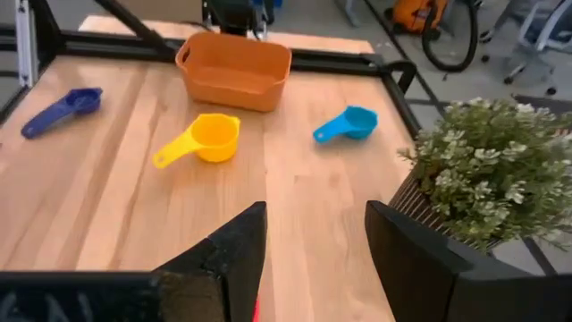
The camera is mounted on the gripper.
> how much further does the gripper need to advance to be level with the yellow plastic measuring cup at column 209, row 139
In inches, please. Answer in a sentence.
The axial distance from the jaws to the yellow plastic measuring cup at column 209, row 139 is 14.1 in.
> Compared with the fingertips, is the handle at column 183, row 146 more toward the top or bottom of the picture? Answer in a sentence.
The handle at column 183, row 146 is nearer the top of the picture than the fingertips.
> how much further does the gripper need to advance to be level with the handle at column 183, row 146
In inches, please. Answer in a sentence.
The axial distance from the jaws to the handle at column 183, row 146 is 12.1 in.
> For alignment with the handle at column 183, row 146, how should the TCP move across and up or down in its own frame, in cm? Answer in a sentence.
The sideways and vertical offset from the gripper's axis to the handle at column 183, row 146 is 16.5 cm to the left and 7.2 cm down.
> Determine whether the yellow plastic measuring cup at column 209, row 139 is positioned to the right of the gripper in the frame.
nope
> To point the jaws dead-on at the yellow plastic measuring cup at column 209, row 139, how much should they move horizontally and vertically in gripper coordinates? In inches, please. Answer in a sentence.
The alignment correction needed for the yellow plastic measuring cup at column 209, row 139 in gripper coordinates is 5.5 in to the left and 3.0 in down.
